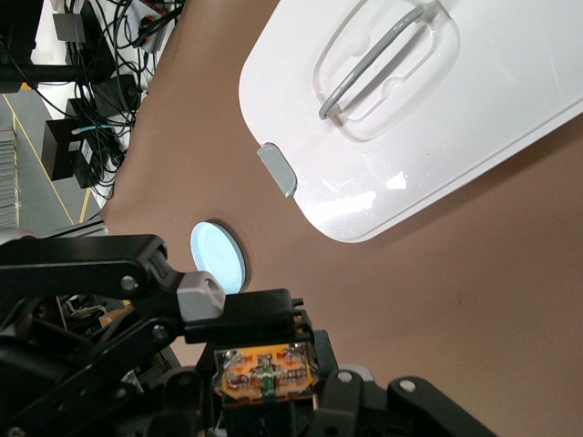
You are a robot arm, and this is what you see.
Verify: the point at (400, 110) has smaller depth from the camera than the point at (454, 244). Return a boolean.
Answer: True
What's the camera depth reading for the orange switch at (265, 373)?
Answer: About 115 mm
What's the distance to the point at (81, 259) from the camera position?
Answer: About 120 mm
